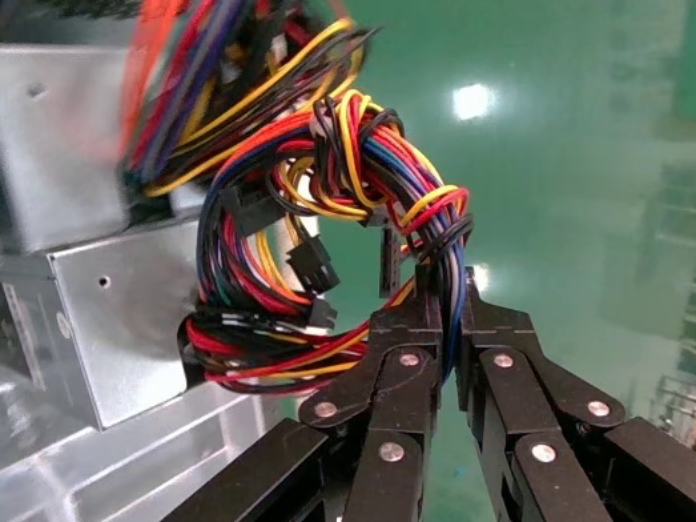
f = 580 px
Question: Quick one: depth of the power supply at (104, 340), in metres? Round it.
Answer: 0.20 m.

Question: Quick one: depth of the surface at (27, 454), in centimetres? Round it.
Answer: 34 cm.

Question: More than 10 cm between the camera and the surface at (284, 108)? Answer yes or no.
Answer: Yes.

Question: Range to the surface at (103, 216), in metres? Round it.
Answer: 0.20 m.

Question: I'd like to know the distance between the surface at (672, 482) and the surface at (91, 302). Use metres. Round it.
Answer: 0.18 m.

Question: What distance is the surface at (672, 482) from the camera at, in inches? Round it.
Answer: 3 in.

